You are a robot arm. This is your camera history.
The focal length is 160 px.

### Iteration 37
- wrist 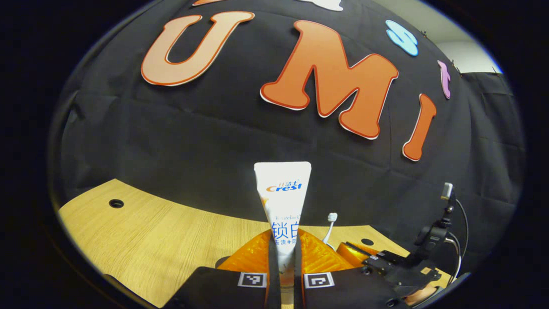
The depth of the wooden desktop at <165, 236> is 10.9 inches.
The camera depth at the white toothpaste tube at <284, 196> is 4.0 inches.
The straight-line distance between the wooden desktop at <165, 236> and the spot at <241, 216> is 9.8 inches.

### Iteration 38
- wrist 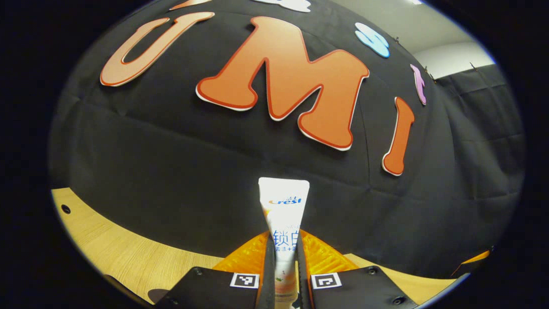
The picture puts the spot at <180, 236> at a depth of 10.4 inches.
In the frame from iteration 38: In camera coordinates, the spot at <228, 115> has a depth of 11.0 inches.
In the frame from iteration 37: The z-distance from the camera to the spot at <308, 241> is 4.1 inches.
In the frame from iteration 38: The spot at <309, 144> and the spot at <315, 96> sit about 4.8 inches from each other.
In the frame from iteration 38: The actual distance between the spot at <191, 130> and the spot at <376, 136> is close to 18.3 inches.
